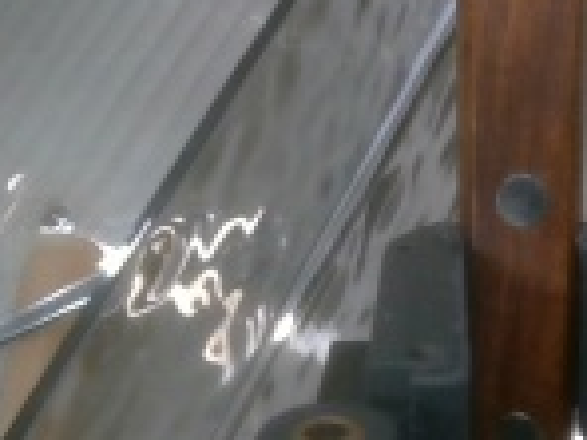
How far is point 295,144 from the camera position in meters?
0.207

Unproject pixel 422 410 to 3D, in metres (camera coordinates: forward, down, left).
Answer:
(0.065, 0.014, -0.010)

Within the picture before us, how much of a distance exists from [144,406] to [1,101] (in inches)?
5.70

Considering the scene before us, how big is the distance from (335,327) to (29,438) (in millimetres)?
99

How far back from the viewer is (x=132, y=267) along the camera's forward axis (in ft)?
0.543

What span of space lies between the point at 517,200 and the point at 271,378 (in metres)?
0.154

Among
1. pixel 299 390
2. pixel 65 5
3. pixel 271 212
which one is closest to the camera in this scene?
pixel 271 212

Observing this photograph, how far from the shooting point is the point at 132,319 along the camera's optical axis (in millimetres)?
171

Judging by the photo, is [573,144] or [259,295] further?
[259,295]

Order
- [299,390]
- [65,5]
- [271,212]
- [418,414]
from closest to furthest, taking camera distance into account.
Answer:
[418,414], [271,212], [299,390], [65,5]

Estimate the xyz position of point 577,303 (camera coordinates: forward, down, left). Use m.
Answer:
(0.084, 0.008, -0.029)

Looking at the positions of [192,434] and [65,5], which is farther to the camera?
[65,5]

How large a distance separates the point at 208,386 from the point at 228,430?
22mm

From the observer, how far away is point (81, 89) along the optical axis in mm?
288

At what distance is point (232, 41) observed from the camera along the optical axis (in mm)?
282

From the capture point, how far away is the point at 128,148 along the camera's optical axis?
0.894 feet

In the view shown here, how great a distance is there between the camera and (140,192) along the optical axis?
264mm

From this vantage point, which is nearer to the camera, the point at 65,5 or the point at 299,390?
the point at 299,390

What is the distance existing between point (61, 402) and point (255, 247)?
0.203ft

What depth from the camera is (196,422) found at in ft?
0.683

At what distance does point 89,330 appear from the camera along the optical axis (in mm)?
160

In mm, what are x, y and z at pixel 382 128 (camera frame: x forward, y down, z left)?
(249, -26, -26)
